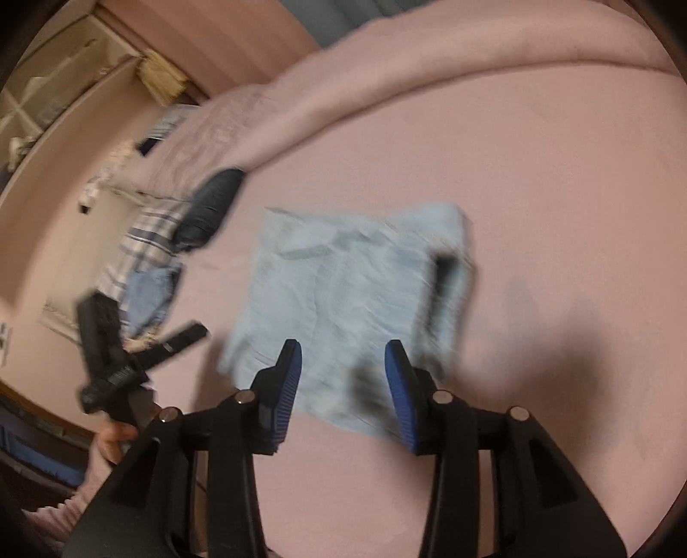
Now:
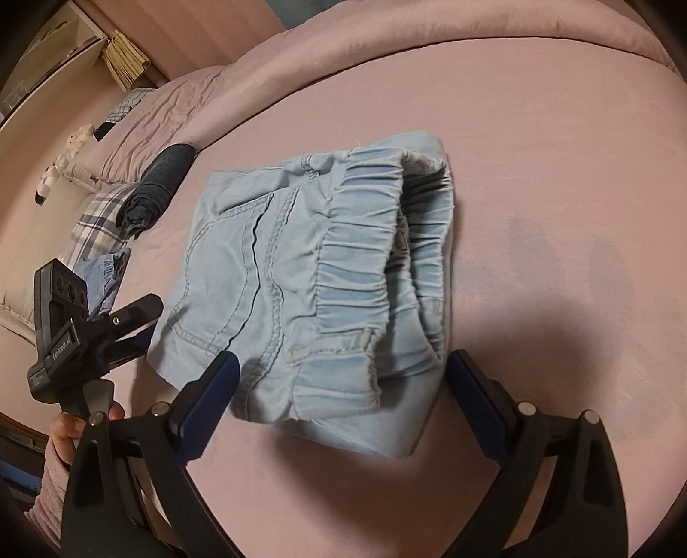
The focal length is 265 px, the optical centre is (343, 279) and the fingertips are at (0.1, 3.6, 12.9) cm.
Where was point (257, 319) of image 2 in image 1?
[321, 349]
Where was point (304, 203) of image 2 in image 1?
[357, 267]
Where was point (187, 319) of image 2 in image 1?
[259, 344]
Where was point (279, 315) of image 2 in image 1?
[338, 347]
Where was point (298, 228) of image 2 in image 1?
[353, 286]
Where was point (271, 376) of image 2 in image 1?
[330, 386]
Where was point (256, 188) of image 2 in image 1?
[314, 240]
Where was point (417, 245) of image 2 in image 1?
[437, 304]
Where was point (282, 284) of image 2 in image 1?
[340, 326]
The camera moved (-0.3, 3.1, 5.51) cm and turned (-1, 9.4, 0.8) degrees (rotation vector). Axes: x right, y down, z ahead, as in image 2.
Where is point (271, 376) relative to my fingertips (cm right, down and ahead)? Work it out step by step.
Same point in image 1: (330, 386)
Lens distortion: too large to triangulate
Depth ≈ 11.2 cm
Right of the camera ≈ -3.3 cm
Down from the camera ≈ 4.4 cm
Offset = (right, down, depth) - fingertips = (-3.3, 4.4, 11.2) - (0.1, 3.6, 12.9) = (-3.4, 0.8, -1.7) cm
Would the fingertips close on that exact spot? maybe
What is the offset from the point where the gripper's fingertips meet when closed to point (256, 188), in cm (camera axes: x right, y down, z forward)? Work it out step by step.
Same point in image 1: (314, 240)
Lens distortion: too large to triangulate
Depth ≈ 16.9 cm
Right of the camera ≈ -6.0 cm
Down from the camera ≈ -6.3 cm
Offset = (right, down, depth) - fingertips = (-6.0, -6.3, 16.9) - (0.1, 3.6, 12.9) = (-6.1, -9.9, 4.0) cm
Would the fingertips close on that exact spot? no
